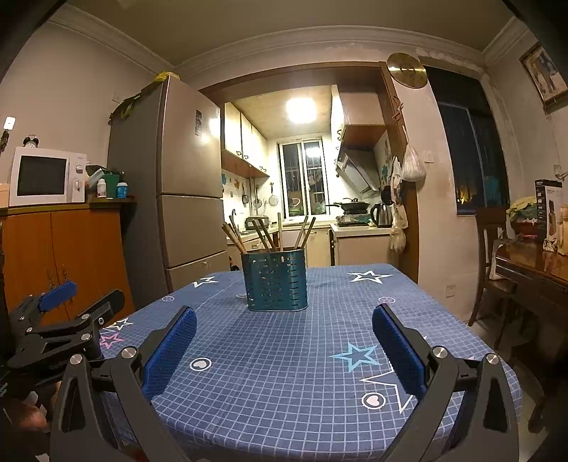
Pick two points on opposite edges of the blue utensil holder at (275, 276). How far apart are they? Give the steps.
Real span ≈ 14.2 cm
Edge pixels: (245, 282), (306, 279)
Apparent span = sqrt((306 - 245)^2 + (282 - 279)^2) = 61 px
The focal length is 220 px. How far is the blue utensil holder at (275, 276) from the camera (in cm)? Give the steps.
Distance = focal length * real span / apparent span = 220 * 14.2 / 61 = 51.2 cm
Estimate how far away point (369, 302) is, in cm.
47.6
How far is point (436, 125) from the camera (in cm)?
115.6
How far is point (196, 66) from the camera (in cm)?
141.5
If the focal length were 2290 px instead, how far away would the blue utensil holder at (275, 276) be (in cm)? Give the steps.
Distance = focal length * real span / apparent span = 2290 * 14.2 / 61 = 533.1 cm
